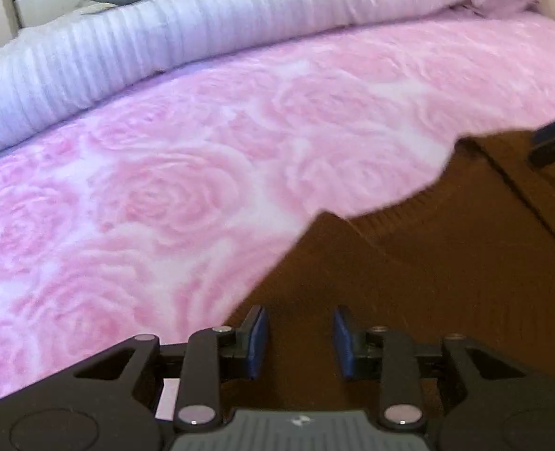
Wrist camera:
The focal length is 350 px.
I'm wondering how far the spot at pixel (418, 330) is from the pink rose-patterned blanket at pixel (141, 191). 22.7 cm
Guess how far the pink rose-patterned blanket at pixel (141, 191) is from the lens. 26.9 cm
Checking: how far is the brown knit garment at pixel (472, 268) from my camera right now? 18.1 cm
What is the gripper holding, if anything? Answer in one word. Nothing
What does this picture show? It shows an open black gripper with blue tips over a brown garment spread on pink rose-patterned fabric.
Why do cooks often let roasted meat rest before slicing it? Resting helps the meat keep more of its juices when it is cut.
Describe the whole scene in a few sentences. A brown garment with a ribbed edge lies on a pink surface covered in a pale rose pattern. A puffy, pale lavender-white fabric edge runs across the upper left. Black gripper parts with two dark blue tips reach in from the bottom of the view.
